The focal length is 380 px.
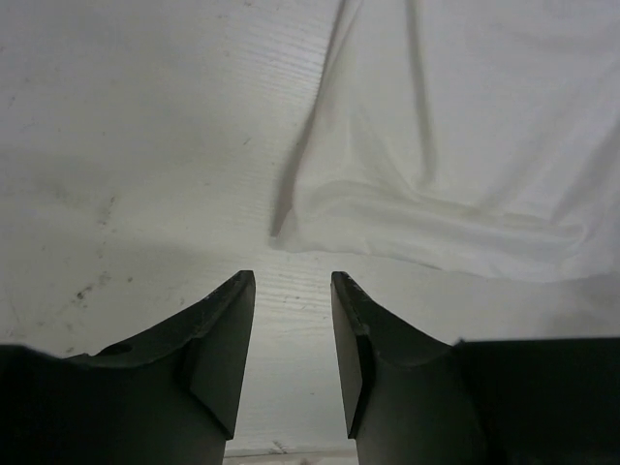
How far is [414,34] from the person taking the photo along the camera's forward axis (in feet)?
0.724

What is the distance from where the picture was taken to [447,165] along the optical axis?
25.2 cm

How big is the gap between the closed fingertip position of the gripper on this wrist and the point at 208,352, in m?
0.068

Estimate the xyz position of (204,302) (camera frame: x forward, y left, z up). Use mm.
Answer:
(107, 28, -18)

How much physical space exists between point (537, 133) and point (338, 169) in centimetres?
15.5

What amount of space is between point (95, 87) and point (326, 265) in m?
0.161

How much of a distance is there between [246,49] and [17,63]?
0.105 m

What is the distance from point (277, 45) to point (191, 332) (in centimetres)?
17.0

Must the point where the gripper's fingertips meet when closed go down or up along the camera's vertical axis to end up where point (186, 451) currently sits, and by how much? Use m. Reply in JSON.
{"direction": "down", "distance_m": 0.026}

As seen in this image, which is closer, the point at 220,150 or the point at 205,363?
the point at 205,363

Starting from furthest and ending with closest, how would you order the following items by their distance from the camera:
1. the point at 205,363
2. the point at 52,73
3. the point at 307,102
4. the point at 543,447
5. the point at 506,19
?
the point at 506,19 → the point at 307,102 → the point at 52,73 → the point at 205,363 → the point at 543,447

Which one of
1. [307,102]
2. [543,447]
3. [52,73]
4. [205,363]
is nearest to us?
[543,447]

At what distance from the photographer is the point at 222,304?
104 millimetres

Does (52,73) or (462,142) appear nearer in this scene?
(52,73)

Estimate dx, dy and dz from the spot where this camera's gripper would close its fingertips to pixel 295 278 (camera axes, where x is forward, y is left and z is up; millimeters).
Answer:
(92, 0, -9)

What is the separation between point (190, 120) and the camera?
198 mm

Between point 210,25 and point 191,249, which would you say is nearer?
point 210,25

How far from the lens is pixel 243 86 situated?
0.201m

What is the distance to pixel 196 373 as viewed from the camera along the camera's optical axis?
74 mm

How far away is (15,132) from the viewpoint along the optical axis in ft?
0.578

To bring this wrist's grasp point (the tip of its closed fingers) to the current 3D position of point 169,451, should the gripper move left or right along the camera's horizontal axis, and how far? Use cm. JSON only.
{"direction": "left", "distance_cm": 1.9}

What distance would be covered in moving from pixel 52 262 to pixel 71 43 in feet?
0.355

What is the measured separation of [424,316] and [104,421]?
26.5 cm

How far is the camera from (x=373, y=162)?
0.772 ft

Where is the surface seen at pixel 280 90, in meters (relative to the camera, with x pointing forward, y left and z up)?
(0.207, 0.012, 0.081)

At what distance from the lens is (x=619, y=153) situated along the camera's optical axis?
297 mm

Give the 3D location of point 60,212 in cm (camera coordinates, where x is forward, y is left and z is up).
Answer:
(19.1, 12.4, 1.3)
